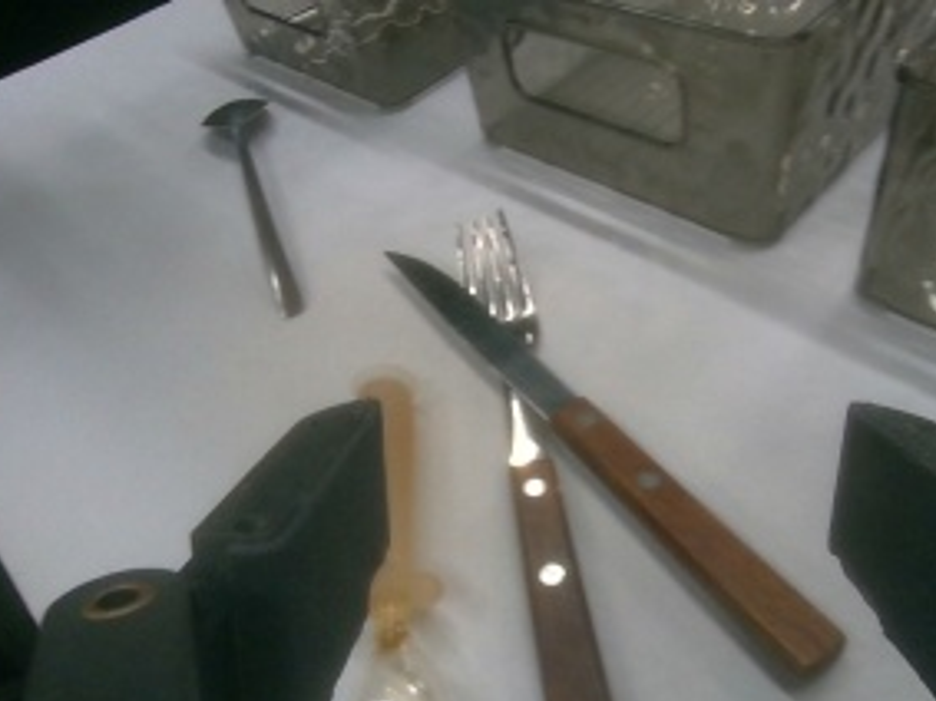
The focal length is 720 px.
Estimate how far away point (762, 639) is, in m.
0.17
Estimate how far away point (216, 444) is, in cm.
23.9
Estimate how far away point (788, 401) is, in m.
0.22
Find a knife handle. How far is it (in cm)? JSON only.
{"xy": [782, 619], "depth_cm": 16.7}
